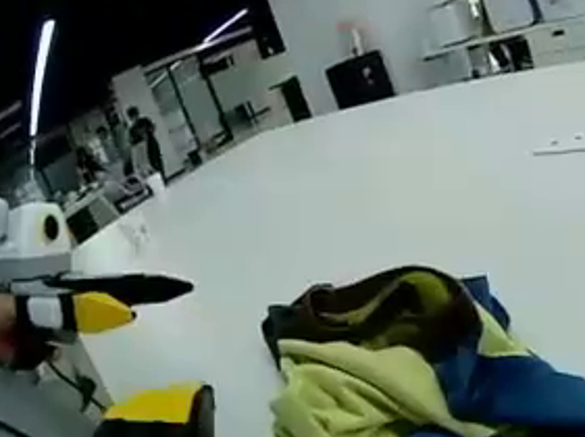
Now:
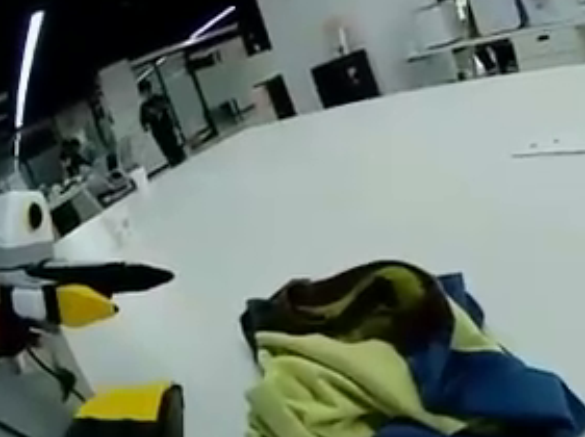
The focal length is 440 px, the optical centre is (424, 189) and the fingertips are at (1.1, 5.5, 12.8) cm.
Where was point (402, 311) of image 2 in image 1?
[428, 316]
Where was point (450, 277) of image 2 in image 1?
[475, 280]
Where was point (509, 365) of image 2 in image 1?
[536, 369]
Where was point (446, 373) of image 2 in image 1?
[474, 379]
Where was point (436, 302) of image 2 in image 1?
[462, 307]
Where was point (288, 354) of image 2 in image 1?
[311, 362]
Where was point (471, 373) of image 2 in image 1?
[498, 378]
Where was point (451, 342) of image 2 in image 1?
[478, 348]
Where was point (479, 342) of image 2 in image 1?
[506, 347]
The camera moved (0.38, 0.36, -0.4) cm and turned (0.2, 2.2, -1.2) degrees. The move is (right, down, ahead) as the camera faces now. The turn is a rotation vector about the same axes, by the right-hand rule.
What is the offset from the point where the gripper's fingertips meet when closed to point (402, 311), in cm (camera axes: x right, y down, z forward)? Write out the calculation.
Match in image 1: (428, 316)
Lens distortion: small
Corrected for the turn = (428, 316) rotated by (-0.2, -2.2, 1.2) degrees = (408, 318)
Parallax in y = 318 - 311 = 7 px, too small to triangulate
Estimated depth ≈ 27.0 cm
Right of the camera ≈ -1.4 cm
Down from the camera ≈ 7.7 cm
From the fingertips = (right, down, depth) - fingertips = (-1.4, 7.7, 27.0) - (1.1, 5.5, 12.8) = (-2.5, 2.2, 14.2) cm
Is that point where the fingertips would close? no
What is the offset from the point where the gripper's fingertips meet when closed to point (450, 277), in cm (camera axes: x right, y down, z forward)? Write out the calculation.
Match in image 1: (475, 280)
Lens distortion: small
Corrected for the turn = (475, 280) rotated by (-0.2, -2.2, 1.2) degrees = (456, 282)
Parallax in x = 456 - 450 = 6 px, too small to triangulate
Estimated depth ≈ 32.6 cm
Right of the camera ≈ 1.9 cm
Down from the camera ≈ 6.7 cm
From the fingertips = (right, down, depth) - fingertips = (1.9, 6.7, 32.6) - (1.1, 5.5, 12.8) = (0.8, 1.2, 19.8) cm
Is that point where the fingertips would close? no
